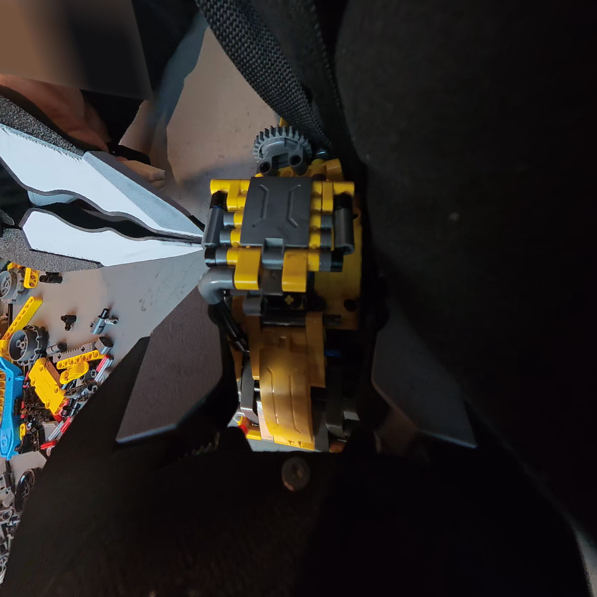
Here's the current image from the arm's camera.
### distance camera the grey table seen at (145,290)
8.8 in.

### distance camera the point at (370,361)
3.1 in.

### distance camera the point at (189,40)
9.7 in.

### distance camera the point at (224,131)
8.6 in.

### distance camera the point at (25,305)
10.3 in.

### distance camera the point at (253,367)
4.4 in.

